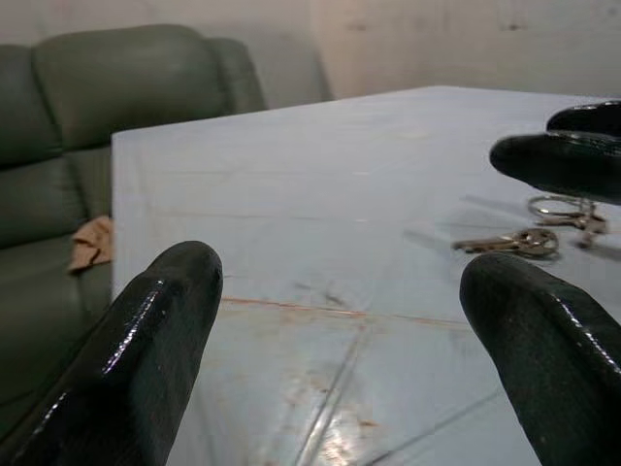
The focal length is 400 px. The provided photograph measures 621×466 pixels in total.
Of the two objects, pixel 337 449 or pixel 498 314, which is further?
pixel 337 449

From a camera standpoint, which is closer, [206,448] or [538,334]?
[538,334]

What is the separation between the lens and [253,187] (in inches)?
16.30

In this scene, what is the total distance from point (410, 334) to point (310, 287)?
6.9 centimetres

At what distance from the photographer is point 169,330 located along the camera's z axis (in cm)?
7.0

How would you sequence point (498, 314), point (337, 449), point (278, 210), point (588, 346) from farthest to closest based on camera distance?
1. point (278, 210)
2. point (337, 449)
3. point (498, 314)
4. point (588, 346)

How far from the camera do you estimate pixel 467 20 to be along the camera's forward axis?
1061 mm

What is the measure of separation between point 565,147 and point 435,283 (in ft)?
0.315

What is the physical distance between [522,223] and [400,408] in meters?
0.185

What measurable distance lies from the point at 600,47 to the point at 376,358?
0.966m

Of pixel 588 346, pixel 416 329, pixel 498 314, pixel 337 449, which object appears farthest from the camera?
pixel 416 329

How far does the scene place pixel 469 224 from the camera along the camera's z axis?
0.293m

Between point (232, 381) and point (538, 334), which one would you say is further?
point (232, 381)

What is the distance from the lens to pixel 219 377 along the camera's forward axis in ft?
0.591

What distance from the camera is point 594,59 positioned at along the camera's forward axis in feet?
2.760

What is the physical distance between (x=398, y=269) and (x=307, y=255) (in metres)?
0.064

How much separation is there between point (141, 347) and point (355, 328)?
0.153 metres

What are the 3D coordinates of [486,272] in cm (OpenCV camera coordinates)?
(4.0, 1.0, 9.4)

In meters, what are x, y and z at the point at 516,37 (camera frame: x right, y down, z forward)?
(0.484, -0.468, 0.954)

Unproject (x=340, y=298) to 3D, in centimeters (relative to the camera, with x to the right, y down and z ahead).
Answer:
(1.4, 3.8, 22.7)

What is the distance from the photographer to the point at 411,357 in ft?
0.598

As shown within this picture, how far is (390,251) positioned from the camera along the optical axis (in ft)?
0.885

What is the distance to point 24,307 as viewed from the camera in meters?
0.829
